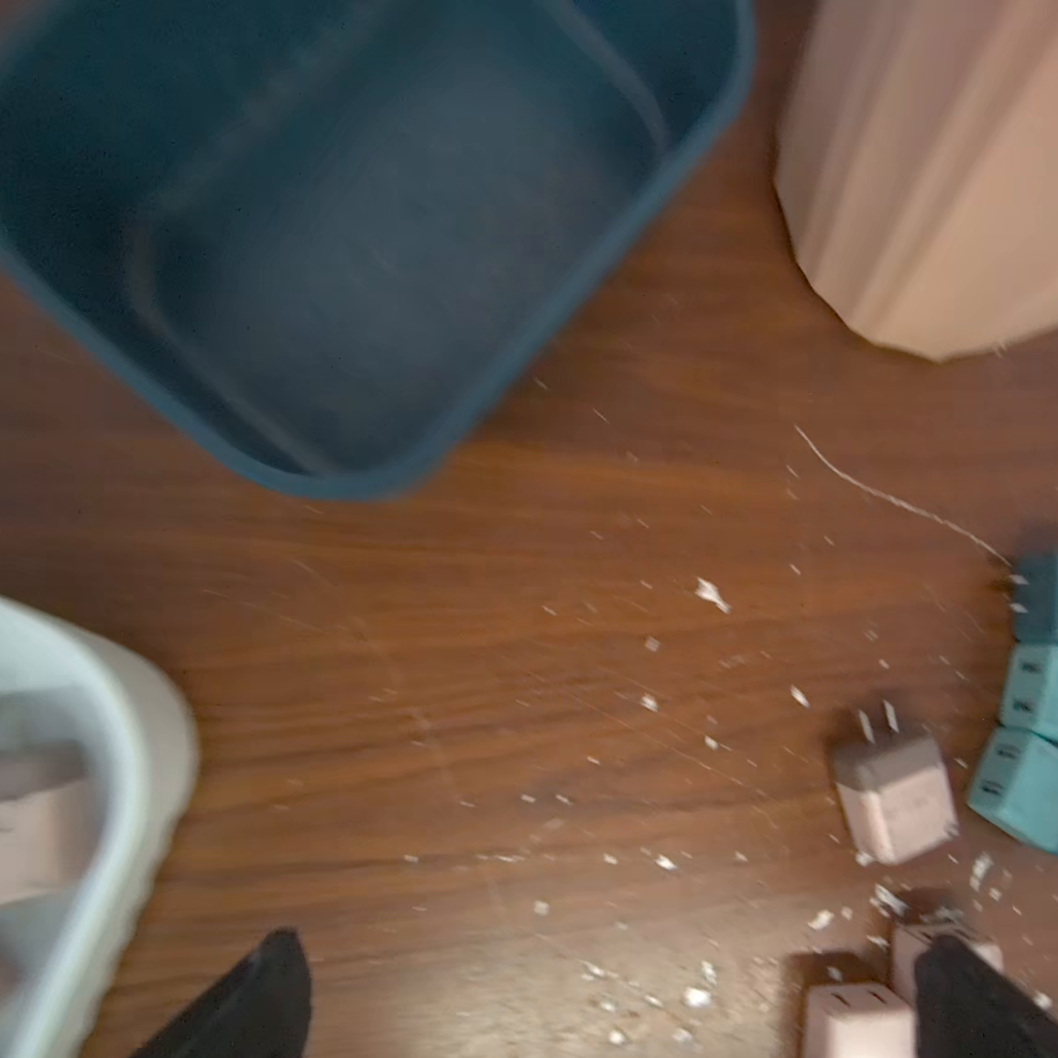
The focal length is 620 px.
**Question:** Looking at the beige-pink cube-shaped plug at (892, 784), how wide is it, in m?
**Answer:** About 0.047 metres.

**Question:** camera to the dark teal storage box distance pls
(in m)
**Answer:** The depth is 0.253 metres.

